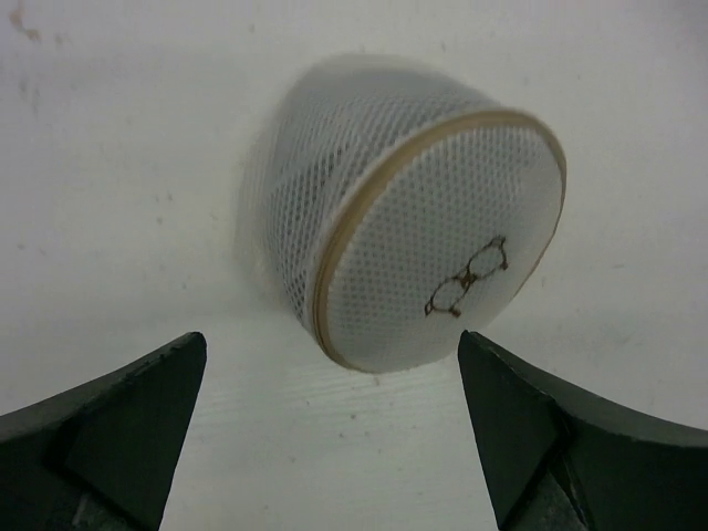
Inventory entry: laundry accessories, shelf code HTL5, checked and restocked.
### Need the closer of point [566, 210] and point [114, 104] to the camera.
Point [114, 104]

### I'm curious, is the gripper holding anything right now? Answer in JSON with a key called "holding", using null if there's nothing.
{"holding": null}

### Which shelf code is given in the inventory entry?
The shelf code is HTL5.

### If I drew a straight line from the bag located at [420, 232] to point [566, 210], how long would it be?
About 0.182 m

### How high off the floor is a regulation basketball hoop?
10 feet (about 3.05 m)

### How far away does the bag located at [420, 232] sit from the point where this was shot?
About 0.194 m

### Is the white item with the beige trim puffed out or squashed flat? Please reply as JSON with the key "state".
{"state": "puffed out"}

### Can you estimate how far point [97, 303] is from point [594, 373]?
About 0.356 m

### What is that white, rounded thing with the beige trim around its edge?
A mesh laundry bag

